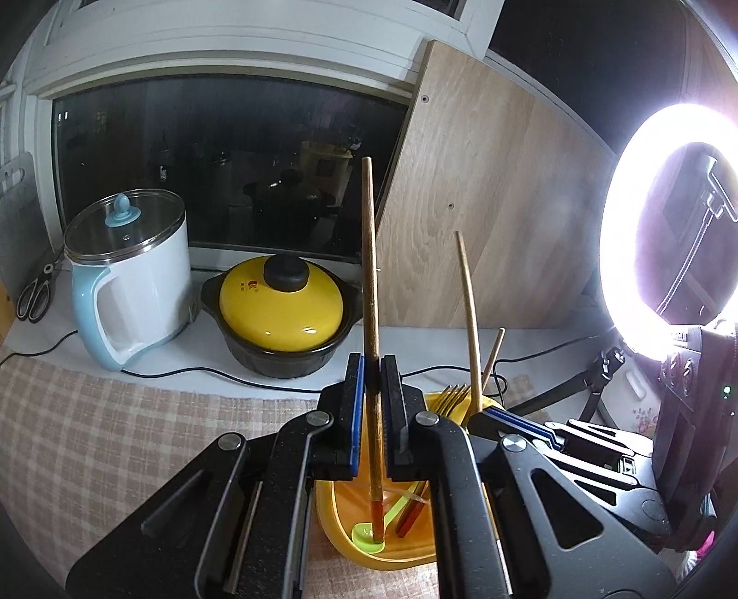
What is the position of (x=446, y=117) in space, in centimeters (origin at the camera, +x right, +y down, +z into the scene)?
(9.0, -20.6, 28.3)

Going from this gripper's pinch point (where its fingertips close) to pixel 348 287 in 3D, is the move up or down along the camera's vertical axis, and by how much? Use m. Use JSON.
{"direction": "up", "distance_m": 0.041}

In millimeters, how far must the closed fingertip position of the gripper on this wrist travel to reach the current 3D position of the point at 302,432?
64

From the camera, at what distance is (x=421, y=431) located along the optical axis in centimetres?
7.2

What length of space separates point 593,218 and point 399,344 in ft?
1.511

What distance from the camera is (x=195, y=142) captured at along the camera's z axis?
0.309m

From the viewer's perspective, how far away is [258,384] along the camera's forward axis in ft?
0.967

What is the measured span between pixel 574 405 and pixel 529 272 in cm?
27.4

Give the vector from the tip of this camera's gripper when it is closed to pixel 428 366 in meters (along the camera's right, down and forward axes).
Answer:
(0.085, 0.074, 0.270)

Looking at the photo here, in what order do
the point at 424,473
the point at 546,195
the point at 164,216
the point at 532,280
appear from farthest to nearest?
1. the point at 532,280
2. the point at 546,195
3. the point at 164,216
4. the point at 424,473

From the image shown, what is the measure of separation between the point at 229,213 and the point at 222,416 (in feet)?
0.997

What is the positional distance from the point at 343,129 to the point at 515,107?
244 mm

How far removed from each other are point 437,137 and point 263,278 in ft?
0.839

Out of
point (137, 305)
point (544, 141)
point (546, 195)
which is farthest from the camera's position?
point (546, 195)

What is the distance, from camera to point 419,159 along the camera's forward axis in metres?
0.308

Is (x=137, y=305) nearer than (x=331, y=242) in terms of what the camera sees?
Yes

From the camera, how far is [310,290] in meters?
0.301

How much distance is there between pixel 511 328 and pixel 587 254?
241mm

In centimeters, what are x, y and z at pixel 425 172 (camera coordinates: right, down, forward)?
(6.7, -14.4, 31.9)

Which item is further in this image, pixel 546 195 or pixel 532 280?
pixel 532 280

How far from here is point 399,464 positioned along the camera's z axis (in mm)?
65

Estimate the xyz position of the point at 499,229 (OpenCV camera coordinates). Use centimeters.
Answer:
(19.3, -9.3, 39.0)

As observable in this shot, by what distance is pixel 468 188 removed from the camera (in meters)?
0.342

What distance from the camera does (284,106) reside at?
1.029 ft

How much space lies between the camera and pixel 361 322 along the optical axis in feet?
1.408

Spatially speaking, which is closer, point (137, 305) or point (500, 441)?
point (500, 441)

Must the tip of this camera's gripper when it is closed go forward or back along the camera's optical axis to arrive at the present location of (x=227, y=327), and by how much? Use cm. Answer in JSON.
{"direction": "forward", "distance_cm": 13.0}
